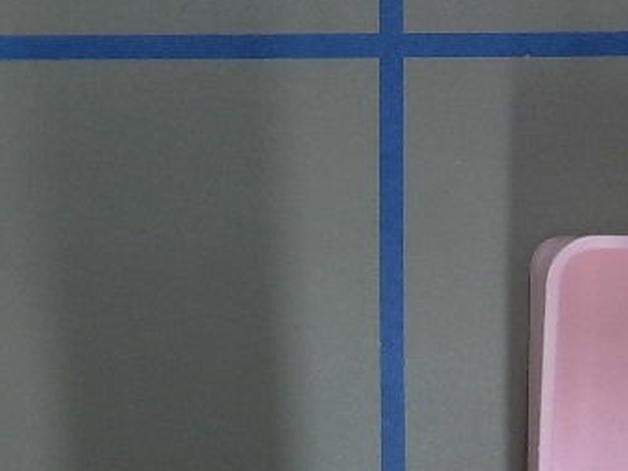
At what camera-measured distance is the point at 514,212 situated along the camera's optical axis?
1.139 ft

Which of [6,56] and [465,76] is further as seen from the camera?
[6,56]

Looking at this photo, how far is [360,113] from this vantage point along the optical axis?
1.154ft

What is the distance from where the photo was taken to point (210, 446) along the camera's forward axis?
1.223ft

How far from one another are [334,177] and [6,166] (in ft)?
0.45

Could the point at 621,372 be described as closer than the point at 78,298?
Yes

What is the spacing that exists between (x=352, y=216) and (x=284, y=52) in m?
0.07

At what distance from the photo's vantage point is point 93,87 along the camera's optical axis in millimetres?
364

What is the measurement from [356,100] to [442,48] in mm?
42

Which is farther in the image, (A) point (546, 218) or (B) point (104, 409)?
(B) point (104, 409)

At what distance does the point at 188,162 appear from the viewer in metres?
0.36

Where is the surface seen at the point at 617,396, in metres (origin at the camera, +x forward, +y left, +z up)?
(0.347, -0.127, -0.068)

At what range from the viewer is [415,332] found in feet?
1.17

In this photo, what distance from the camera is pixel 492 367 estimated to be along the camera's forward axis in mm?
354

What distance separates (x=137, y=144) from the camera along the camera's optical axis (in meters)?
0.36

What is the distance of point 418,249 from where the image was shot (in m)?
0.35

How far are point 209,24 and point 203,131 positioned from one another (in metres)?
0.04

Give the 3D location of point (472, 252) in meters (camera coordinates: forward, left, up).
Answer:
(0.351, -0.066, -0.007)

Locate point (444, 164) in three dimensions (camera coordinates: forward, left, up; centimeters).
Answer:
(34.9, -5.4, 2.9)

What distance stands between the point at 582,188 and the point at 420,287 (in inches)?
3.12

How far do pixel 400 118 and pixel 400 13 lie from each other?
0.142ft
